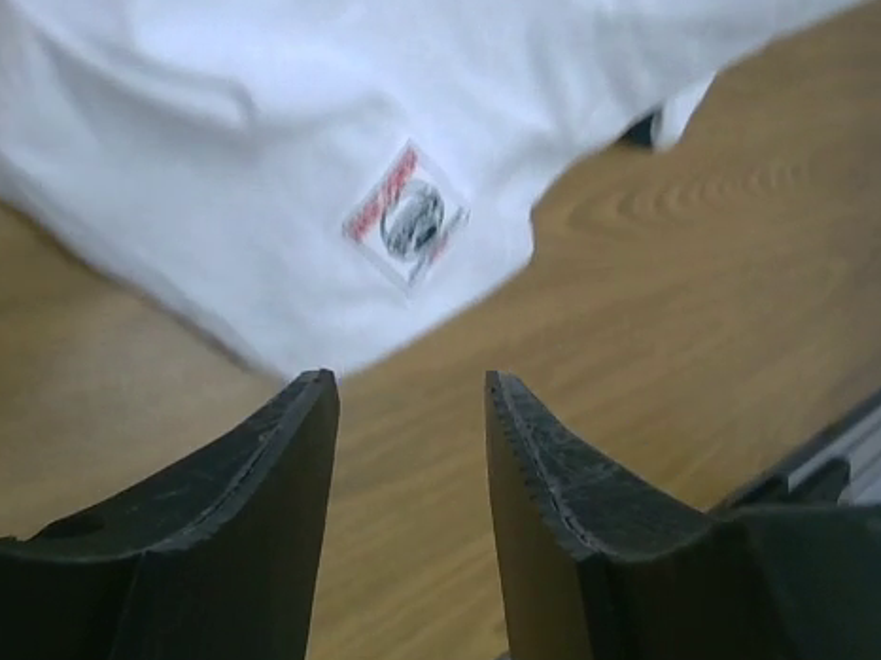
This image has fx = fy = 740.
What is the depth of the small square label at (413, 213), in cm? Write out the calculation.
Physical span ≈ 3.8 cm
Endpoints: (374, 262), (443, 176)
Span in the image = √((443 - 374)² + (262 - 176)²) = 110 px
Depth = focal length · physical span / span in the image = 740 · 3.8 / 110 = 25.6 cm
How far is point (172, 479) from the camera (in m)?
0.091
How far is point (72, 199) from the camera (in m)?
0.177
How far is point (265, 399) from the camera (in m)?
0.227
